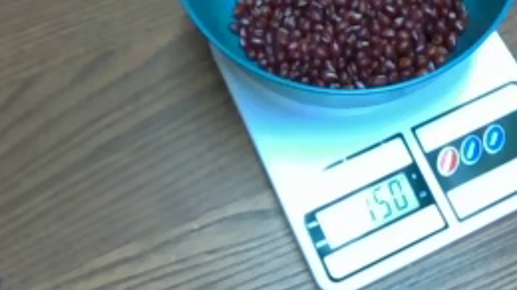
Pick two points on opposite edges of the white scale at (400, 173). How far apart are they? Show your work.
Actual size: about 15.2 cm
Edges: (268, 178), (514, 61)
Apparent size = sqrt((514 - 268)^2 + (178 - 61)^2) = 272 px
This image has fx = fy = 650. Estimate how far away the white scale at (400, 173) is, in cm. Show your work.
Distance from the camera = focal length * actual size / apparent size = 650 * 15.2 / 272 = 36.3 cm
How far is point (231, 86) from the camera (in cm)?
36.1
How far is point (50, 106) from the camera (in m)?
0.380
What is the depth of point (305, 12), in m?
0.343
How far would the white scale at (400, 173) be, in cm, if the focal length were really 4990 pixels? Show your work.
Distance from the camera = focal length * actual size / apparent size = 4990 * 15.2 / 272 = 278.9 cm
